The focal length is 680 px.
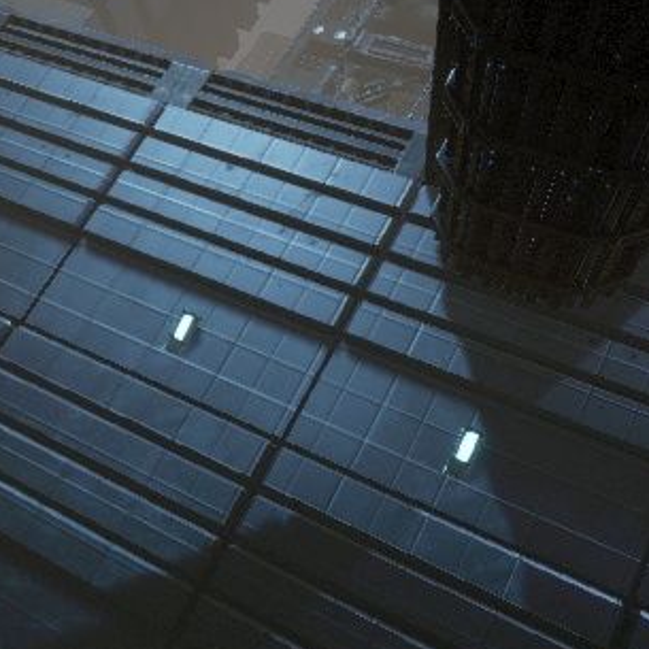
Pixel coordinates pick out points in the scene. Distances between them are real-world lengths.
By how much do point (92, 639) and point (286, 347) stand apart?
614 cm

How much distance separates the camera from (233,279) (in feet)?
43.7

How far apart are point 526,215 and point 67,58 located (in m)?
12.2

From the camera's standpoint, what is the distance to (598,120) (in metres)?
9.01

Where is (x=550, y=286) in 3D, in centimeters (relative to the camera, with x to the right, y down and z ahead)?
(364, -52, 1181)

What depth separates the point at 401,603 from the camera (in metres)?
10.1

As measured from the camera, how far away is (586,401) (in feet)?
38.0

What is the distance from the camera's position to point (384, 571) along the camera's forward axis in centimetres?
1037

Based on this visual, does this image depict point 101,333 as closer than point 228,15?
Yes

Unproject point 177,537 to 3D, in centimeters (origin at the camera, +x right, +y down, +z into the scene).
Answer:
(-248, 358, 1085)

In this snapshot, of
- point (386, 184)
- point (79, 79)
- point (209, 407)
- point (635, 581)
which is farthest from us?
point (79, 79)

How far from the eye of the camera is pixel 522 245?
11418 mm

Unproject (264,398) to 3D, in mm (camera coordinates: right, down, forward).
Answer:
(-1111, 1394, 12248)

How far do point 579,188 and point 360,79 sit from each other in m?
23.9

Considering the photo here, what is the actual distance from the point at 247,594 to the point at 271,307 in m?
5.34

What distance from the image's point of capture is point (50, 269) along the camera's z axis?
1407 cm

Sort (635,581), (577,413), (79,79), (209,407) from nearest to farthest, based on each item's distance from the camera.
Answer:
(635,581) → (577,413) → (209,407) → (79,79)

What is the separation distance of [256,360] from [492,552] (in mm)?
5323

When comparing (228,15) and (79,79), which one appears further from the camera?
(228,15)

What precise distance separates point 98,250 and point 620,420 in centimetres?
1034

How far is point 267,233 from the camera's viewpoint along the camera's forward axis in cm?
1380

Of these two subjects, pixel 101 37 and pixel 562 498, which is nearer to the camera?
pixel 562 498

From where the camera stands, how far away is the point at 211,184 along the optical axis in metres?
14.5
